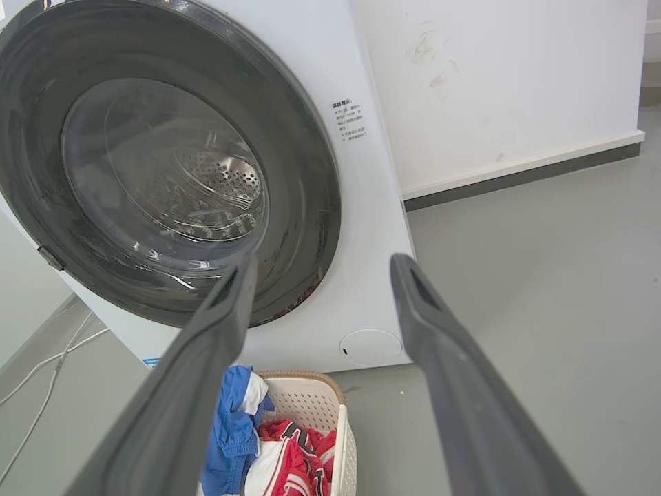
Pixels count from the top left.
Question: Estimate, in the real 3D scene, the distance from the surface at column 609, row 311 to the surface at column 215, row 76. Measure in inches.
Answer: 30.0

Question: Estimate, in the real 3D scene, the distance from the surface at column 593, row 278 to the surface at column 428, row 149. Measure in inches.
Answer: 20.5

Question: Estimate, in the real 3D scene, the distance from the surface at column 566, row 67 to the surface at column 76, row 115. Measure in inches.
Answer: 41.9

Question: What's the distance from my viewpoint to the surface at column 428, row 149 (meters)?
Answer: 0.998

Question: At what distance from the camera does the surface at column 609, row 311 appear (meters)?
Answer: 0.641

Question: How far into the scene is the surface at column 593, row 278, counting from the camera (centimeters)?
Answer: 70.9

